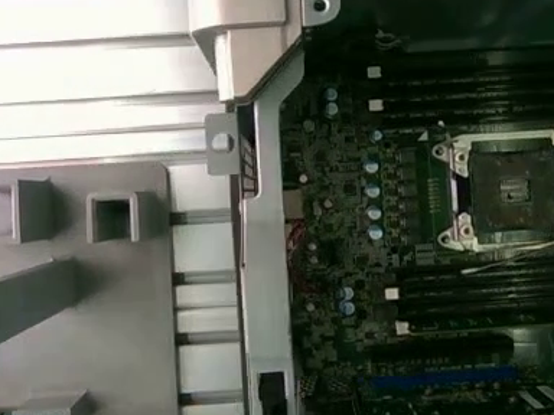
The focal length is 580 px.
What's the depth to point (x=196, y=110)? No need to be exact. 0.38 meters
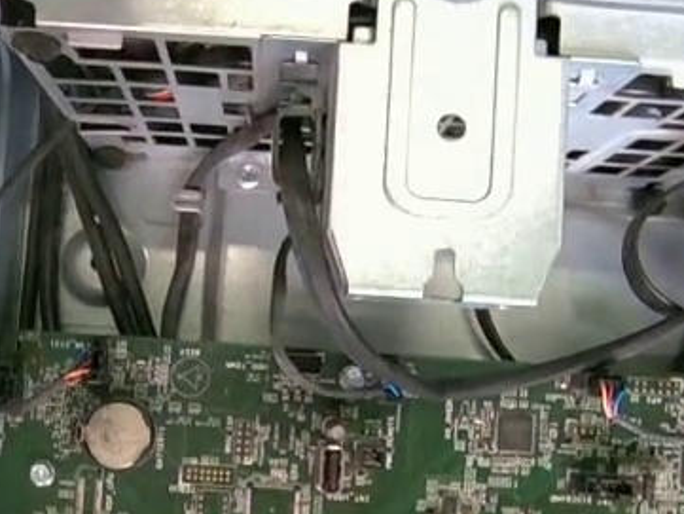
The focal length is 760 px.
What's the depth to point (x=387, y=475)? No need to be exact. 0.23 meters
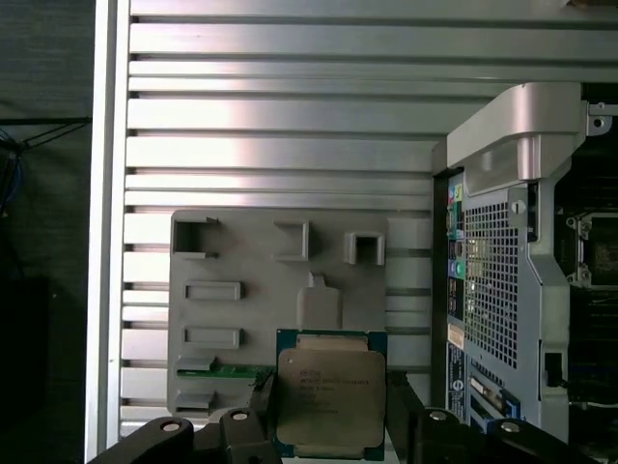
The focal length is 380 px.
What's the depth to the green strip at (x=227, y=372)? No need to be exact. 0.37 meters
